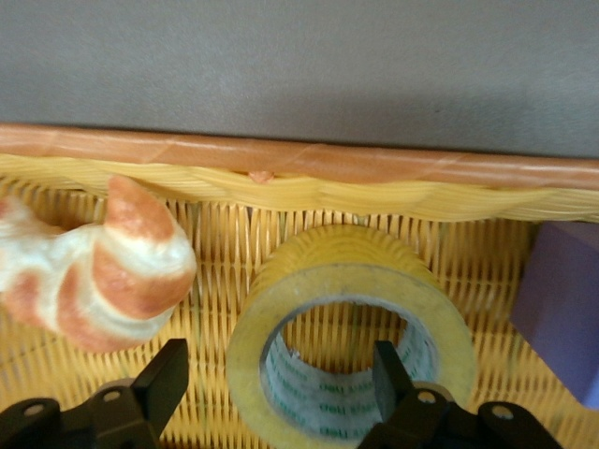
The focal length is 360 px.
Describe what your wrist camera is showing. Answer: You are looking into a yellow woven basket with a brown rim, next to a plain grey surface. Inside it are a white and orange-brown object that looks like a twisted pastry, a roll of yellowish tape and a purple block. Your two black gripper fingers show at the bottom of the view.
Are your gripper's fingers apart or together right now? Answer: Apart, so it's open.
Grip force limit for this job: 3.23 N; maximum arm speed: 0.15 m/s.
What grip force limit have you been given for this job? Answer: The grip force limit is 3.23 N.
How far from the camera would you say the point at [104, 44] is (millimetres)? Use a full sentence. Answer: In this image, the depth of the point at [104, 44] is roughly 173 mm.
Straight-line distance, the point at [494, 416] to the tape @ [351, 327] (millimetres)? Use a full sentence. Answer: The segment joining the point at [494, 416] and the tape @ [351, 327] has a length of 119 mm.
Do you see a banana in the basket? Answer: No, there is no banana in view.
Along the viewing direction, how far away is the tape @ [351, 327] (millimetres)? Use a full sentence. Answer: In this image, the depth of the tape @ [351, 327] is roughly 214 mm.
